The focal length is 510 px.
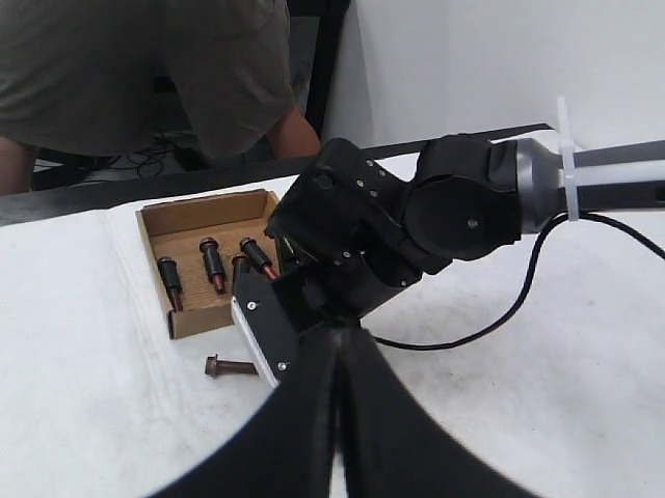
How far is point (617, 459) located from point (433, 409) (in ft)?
0.536

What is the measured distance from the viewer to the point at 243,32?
93.7 centimetres

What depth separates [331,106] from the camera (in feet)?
5.735

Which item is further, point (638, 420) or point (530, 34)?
point (530, 34)

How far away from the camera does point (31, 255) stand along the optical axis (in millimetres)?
526

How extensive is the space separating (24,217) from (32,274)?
0.094m

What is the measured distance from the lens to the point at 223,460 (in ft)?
0.219

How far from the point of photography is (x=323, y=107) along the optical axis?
1775 mm

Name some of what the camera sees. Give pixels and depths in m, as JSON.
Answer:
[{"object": "cardboard box", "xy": [204, 319], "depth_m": 0.473}]

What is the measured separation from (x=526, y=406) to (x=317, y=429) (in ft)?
1.523

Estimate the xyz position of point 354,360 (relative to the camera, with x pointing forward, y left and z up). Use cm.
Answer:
(9.8, -0.4, -2.5)

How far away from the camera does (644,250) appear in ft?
2.300

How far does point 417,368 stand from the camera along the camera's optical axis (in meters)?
0.493

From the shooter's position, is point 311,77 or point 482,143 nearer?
point 482,143

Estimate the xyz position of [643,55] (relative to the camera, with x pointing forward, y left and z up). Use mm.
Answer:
(777, -465, 258)

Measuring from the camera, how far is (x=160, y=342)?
47.0 centimetres

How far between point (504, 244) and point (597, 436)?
0.891 feet

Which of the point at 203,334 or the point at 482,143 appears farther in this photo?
the point at 203,334
